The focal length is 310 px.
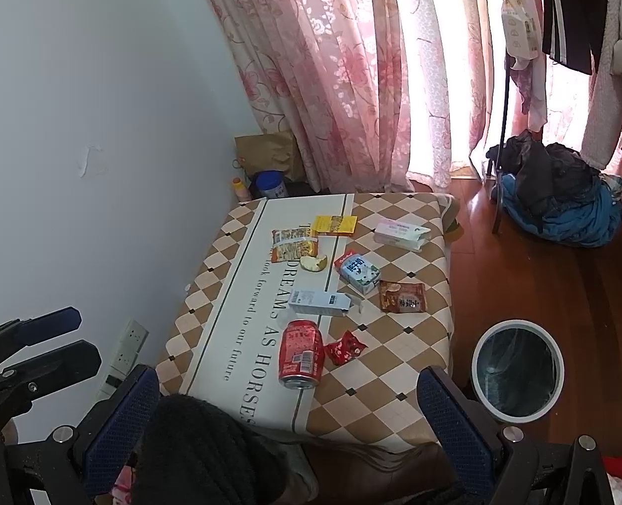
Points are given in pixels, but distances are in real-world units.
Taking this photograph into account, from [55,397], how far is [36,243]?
0.441 m

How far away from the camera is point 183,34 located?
40.64 inches

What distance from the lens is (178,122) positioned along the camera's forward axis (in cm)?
108.0

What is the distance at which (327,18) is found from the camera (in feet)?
2.694

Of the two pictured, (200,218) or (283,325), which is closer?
(283,325)

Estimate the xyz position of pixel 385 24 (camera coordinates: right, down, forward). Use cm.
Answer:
(26.0, -76.2, 79.4)

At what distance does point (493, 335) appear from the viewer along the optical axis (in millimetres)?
627

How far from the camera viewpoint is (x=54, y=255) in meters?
0.629

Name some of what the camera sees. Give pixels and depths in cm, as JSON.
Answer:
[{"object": "can", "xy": [301, 353], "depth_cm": 47.2}]

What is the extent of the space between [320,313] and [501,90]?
1.130 m

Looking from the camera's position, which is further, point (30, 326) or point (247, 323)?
point (247, 323)

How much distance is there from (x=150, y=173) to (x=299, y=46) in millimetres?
682

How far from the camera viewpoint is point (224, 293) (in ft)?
2.210

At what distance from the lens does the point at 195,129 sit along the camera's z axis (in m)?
1.179

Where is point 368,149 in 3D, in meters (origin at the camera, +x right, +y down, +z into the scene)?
(0.243, -0.432, 1.225)

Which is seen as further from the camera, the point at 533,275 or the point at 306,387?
the point at 533,275

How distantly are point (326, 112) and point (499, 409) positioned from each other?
114.9cm

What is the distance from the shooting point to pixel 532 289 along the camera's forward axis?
910 mm
